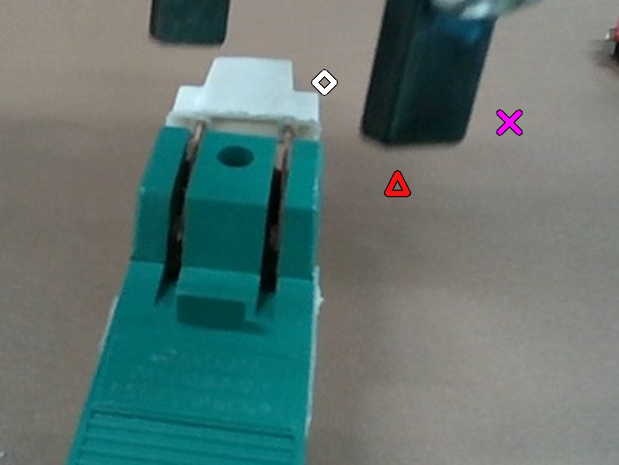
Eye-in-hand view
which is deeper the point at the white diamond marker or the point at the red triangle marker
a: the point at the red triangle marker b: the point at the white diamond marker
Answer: b: the point at the white diamond marker
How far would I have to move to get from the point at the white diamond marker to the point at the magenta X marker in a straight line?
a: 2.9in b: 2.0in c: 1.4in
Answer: a: 2.9in
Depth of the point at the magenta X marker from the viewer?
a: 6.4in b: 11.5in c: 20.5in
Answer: b: 11.5in
